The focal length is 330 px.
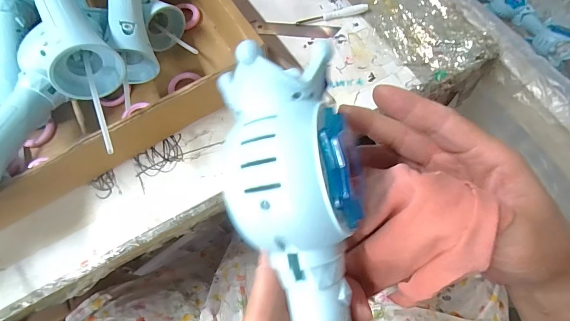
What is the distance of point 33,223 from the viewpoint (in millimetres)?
302

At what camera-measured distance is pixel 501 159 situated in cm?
17.7

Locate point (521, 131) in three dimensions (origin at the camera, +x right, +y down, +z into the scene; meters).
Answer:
(0.274, -0.034, 0.378)

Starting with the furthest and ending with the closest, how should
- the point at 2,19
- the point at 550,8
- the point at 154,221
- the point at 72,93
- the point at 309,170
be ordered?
1. the point at 550,8
2. the point at 2,19
3. the point at 154,221
4. the point at 72,93
5. the point at 309,170

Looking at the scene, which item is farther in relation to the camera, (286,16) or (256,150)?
(286,16)

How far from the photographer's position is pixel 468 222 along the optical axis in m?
0.150

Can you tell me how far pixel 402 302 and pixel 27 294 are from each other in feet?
0.992

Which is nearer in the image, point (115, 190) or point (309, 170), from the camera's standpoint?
point (309, 170)

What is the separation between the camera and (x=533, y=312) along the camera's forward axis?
0.211 m

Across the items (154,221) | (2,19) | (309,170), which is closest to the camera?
(309,170)

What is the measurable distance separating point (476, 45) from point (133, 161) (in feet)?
1.240

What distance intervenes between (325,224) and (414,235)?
0.052 metres

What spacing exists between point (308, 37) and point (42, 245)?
0.336 m

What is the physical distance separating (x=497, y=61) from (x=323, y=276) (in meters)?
0.336

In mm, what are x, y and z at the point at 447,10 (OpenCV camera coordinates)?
(184, -171, 371)

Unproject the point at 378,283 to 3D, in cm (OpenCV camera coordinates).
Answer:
(5.4, 7.1, 18.9)

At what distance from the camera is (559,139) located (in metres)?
0.337

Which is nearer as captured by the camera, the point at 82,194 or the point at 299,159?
the point at 299,159

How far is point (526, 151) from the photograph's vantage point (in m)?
0.384

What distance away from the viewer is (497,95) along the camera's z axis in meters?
0.371

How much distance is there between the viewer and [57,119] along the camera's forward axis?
327mm

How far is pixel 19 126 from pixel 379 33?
1.167ft

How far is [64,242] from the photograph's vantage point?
29.2 centimetres
